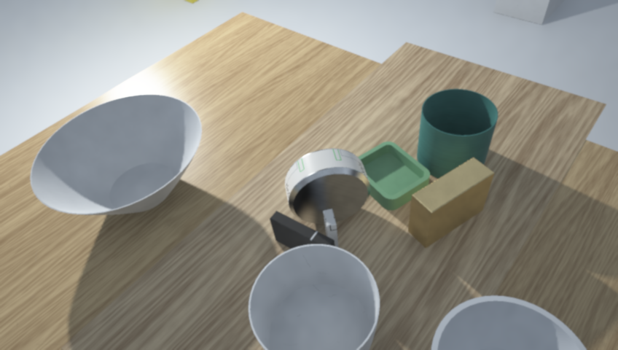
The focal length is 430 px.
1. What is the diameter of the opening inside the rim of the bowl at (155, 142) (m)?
0.184
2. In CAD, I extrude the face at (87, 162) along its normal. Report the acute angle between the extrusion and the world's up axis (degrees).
51
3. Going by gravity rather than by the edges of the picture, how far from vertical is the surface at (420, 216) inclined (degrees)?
0
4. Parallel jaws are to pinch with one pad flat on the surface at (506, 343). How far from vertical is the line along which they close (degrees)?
45
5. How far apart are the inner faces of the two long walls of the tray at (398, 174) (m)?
0.052
